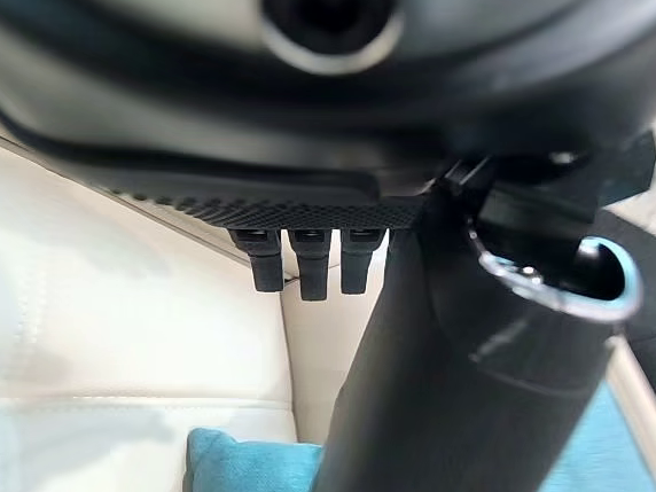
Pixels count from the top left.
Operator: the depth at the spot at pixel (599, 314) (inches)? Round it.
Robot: about 2 in
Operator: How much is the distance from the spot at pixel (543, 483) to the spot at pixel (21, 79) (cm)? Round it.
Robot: about 12 cm
